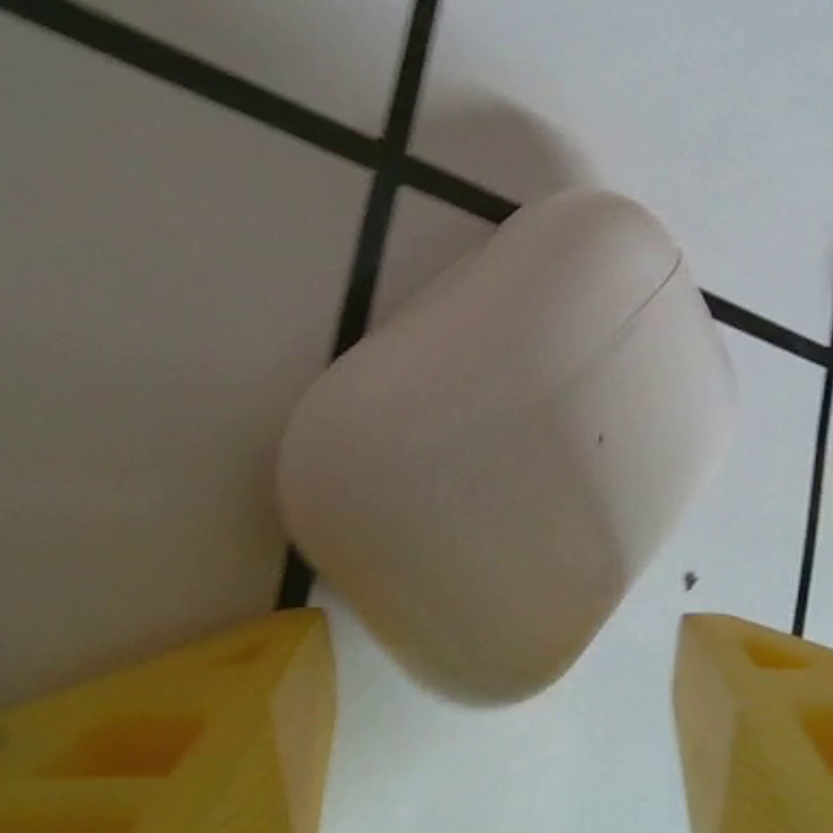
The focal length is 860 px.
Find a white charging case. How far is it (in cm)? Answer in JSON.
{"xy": [491, 463], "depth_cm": 8.8}
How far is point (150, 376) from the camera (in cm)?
8.7
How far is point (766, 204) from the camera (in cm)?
15.1
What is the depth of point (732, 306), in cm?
14.5
